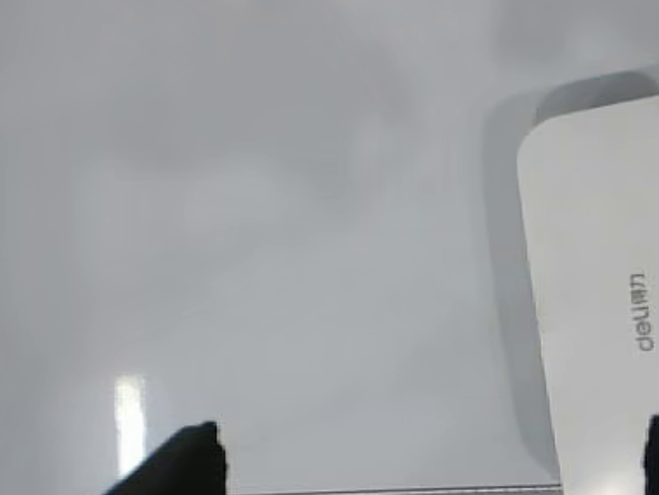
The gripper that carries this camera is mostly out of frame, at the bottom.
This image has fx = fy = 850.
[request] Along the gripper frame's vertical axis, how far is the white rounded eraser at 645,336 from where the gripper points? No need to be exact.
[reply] Down by 4 cm.
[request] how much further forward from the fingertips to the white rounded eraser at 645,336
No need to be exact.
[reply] 12 cm.
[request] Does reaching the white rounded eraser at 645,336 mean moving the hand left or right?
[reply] Right.
